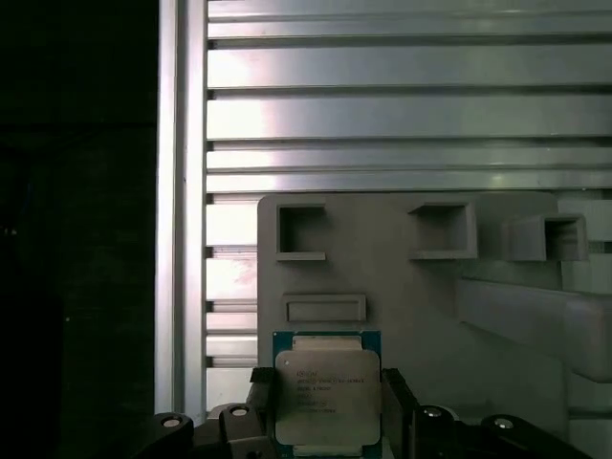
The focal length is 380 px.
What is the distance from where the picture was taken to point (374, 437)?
15.0 cm

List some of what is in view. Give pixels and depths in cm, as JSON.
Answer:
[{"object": "cpu", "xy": [327, 398], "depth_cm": 15.0}]

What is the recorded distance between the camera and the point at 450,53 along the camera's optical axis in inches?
11.28

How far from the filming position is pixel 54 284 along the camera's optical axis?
1103 millimetres

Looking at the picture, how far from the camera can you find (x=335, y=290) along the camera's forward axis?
0.890ft

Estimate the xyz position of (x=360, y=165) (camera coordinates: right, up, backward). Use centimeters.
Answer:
(4.2, 5.0, -28.3)

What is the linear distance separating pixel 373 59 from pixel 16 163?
1157 millimetres

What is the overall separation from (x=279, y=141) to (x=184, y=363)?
179 mm

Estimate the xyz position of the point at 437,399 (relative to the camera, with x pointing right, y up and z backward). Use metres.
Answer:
(0.094, -0.117, -0.266)

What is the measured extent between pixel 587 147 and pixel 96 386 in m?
1.25

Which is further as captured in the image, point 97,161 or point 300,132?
point 97,161

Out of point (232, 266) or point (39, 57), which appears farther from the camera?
point (39, 57)

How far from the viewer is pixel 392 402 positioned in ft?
0.44

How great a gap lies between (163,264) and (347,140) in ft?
0.54

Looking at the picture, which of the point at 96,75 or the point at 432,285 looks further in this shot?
the point at 96,75

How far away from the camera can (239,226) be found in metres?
0.28

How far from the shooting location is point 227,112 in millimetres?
287

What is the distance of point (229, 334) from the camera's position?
0.28 m
